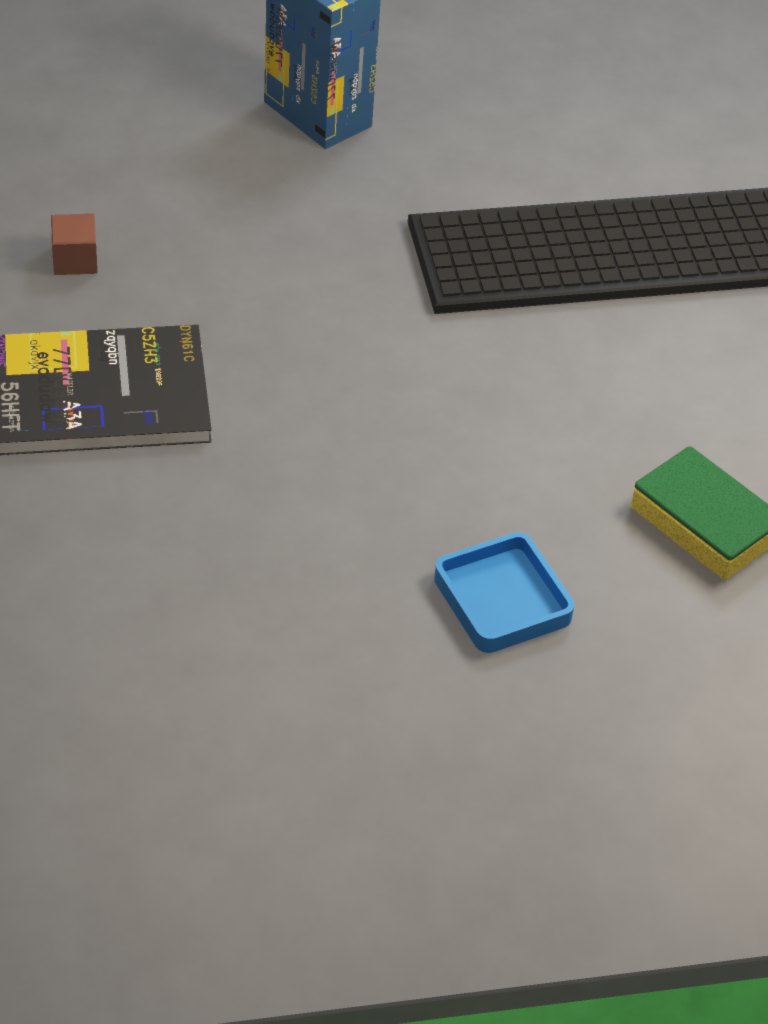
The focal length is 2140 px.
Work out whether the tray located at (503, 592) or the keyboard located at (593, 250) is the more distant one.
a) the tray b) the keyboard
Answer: b
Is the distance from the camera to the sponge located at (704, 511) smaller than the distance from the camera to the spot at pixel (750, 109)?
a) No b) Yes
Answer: b
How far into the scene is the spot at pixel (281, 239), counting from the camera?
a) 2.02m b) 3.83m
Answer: a
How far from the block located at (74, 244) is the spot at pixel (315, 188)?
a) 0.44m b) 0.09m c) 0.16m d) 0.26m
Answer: d
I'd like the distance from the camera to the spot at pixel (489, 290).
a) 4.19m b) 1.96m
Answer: b
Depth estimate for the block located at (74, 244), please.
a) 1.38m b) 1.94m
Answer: b
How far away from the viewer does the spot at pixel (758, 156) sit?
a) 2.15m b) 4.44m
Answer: a
